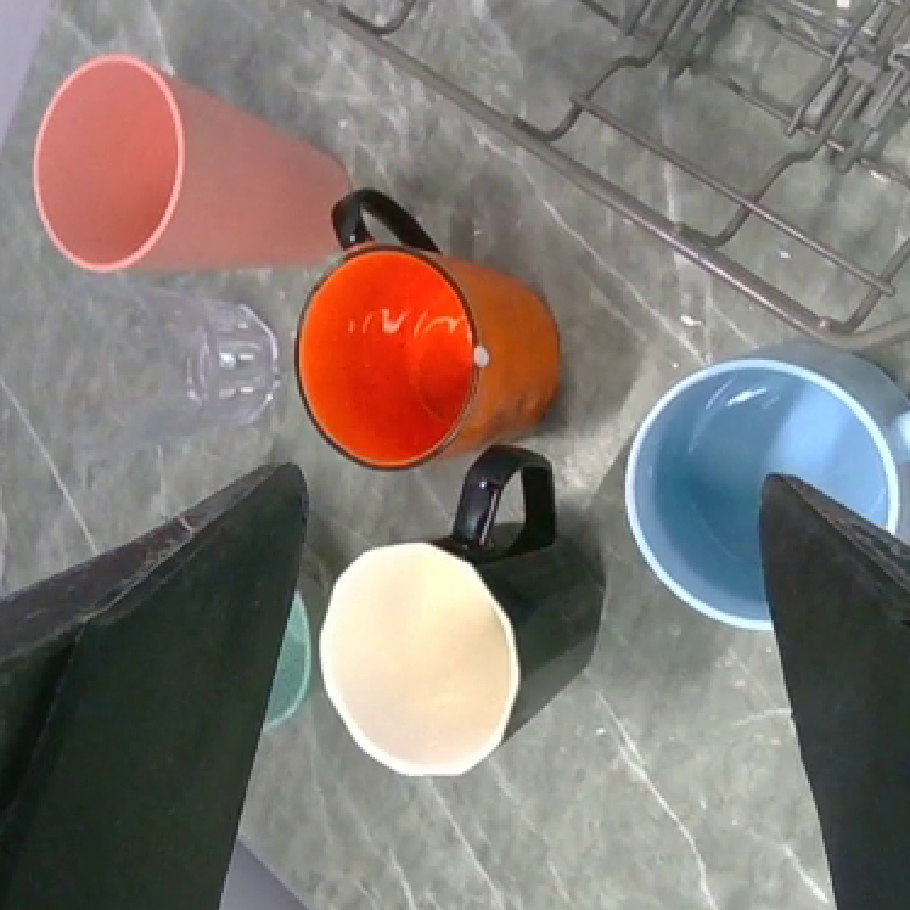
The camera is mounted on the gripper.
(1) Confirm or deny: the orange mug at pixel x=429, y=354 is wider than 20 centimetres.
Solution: no
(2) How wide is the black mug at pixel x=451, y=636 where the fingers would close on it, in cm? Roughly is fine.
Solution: Best guess: 8 centimetres.
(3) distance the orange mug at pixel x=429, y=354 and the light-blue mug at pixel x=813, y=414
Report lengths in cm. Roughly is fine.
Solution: They're about 18 centimetres apart.
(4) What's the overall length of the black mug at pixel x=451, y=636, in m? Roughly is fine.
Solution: 0.11 metres end to end.
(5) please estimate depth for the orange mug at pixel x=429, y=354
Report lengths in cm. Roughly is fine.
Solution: Estimated at 46 centimetres.
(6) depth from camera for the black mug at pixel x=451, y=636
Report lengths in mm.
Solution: Somewhere near 360 millimetres.
